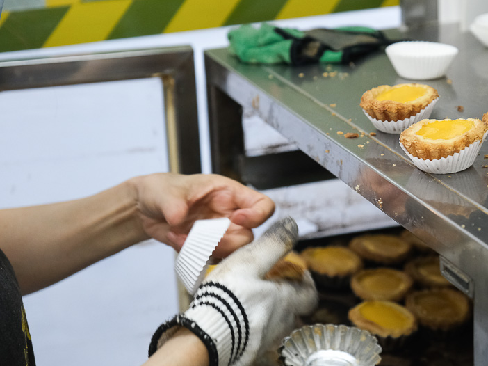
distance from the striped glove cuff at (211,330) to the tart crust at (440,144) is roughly 256 mm
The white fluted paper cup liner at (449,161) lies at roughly 939 mm from the camera.
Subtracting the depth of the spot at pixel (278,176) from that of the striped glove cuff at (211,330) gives -492 mm.
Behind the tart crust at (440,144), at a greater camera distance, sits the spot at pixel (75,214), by 240 mm.
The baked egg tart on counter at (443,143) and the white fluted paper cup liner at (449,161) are 19 mm apart.
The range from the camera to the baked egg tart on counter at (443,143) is 930 mm.
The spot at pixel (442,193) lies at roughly 916 mm from the camera.
